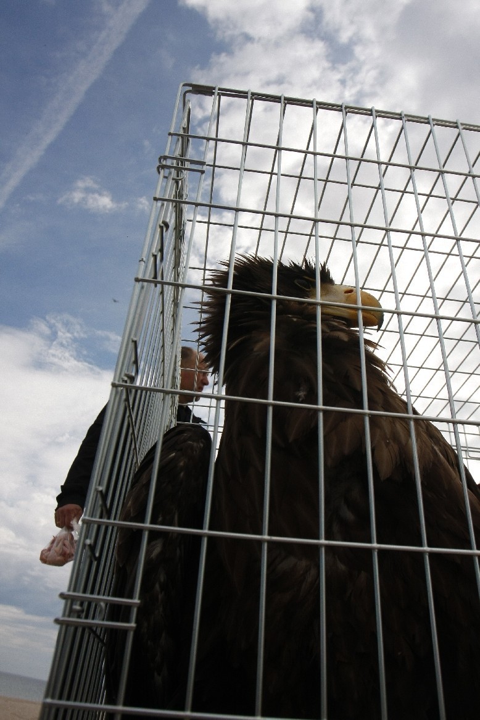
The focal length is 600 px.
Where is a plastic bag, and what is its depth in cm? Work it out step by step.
Pixel: (61, 546)
Edge pixels: (46, 564), (78, 523)
Size in pixels = sqrt((78 - 46)^2 + (564 - 523)^2) = 52 px
Real size ≈ 20.0 cm
Distance from the camera = focal length * real size / size in pixels = 600 * 20.0 / 52 = 230.8 cm
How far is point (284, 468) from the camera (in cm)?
167.2
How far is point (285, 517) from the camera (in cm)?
161.5
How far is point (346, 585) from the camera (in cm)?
152.9
